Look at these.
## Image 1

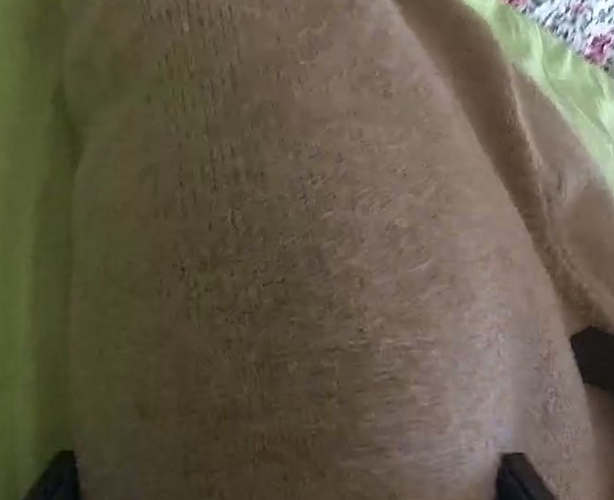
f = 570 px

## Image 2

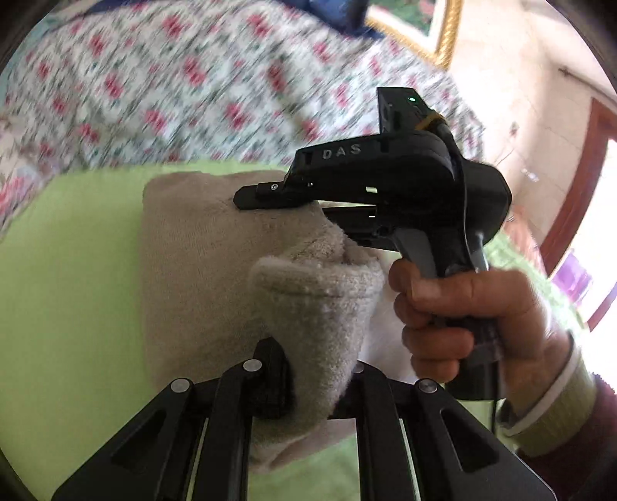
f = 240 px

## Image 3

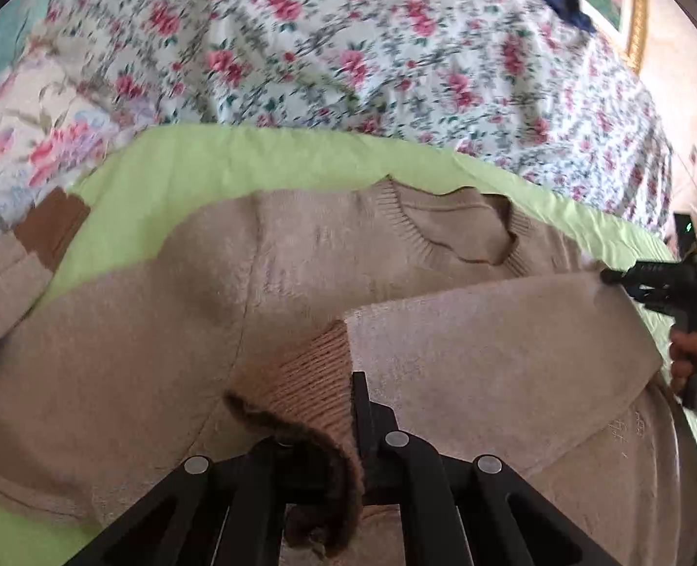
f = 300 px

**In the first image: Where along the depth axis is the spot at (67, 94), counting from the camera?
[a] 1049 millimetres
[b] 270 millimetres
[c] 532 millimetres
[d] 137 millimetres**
d

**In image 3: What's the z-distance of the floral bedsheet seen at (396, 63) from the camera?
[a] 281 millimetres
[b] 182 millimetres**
a

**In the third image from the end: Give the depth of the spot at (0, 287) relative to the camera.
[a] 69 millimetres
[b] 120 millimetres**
b

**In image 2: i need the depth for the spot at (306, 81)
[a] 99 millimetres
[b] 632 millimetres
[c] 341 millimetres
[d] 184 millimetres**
c

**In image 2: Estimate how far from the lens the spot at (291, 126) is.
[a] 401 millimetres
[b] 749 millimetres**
a

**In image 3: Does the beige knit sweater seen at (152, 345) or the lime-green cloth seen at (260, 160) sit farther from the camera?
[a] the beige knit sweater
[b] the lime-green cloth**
b

